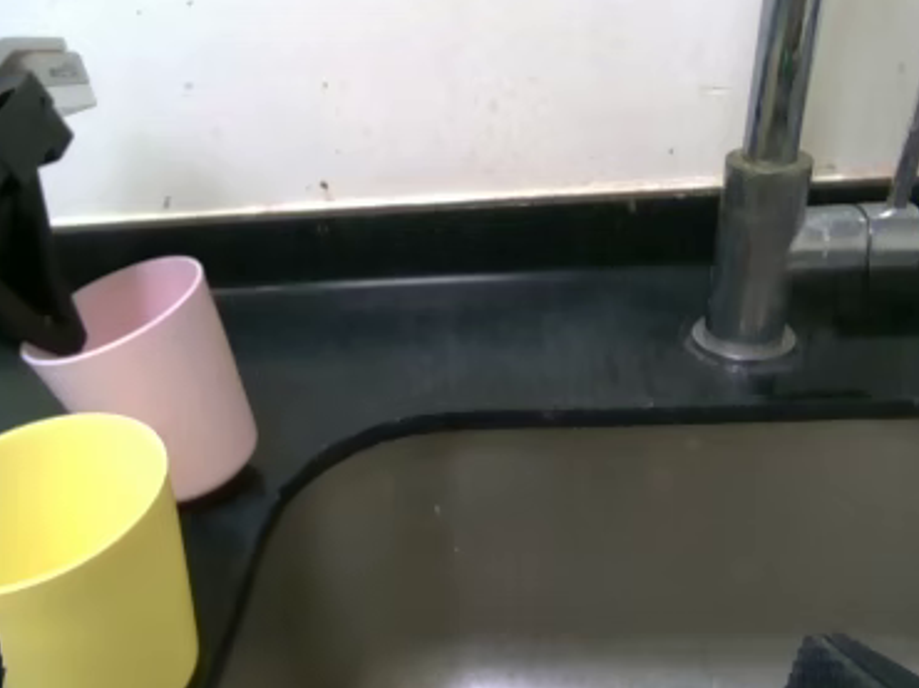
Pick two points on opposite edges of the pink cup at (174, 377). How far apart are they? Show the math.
Real span ≈ 9.4 cm
Edges: (85, 288), (250, 453)
Apparent span = √((250 − 85)² + (453 − 288)²) = 233 px
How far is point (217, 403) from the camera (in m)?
0.312
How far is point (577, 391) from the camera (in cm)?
36.6
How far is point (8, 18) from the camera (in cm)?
45.3
